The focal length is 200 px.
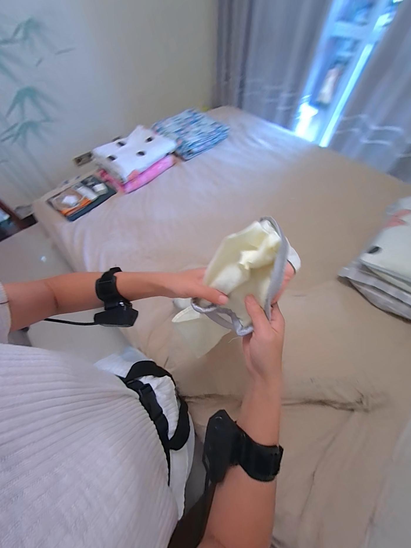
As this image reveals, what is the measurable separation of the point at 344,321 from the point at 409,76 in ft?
4.964

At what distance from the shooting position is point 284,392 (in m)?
0.647

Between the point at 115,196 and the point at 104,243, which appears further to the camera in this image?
the point at 115,196

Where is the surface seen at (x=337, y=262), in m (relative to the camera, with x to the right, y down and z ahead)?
(0.670, -0.056, 1.005)

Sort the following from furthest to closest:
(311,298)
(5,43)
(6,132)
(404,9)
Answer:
(6,132), (5,43), (404,9), (311,298)

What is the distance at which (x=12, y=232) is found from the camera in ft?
5.865

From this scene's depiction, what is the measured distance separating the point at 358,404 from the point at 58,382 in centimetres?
88.3

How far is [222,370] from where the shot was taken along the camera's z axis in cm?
63.8

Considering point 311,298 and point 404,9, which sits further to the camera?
point 404,9

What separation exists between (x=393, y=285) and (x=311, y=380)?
0.518m

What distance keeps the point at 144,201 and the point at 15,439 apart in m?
1.230

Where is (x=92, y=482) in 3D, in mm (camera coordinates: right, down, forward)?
(-89, 164, 155)

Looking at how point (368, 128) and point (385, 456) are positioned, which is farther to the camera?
point (368, 128)

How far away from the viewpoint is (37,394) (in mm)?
177

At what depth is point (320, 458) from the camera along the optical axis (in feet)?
2.041

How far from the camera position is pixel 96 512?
14.3cm

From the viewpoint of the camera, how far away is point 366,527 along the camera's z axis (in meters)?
0.495

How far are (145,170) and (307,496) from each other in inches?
62.67

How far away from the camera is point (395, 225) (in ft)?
2.907

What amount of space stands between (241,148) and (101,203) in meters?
1.023

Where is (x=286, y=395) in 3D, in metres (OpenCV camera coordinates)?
(0.268, 0.404, 0.657)

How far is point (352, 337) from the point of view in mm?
735

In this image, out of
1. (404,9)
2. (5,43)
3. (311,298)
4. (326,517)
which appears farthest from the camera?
(5,43)
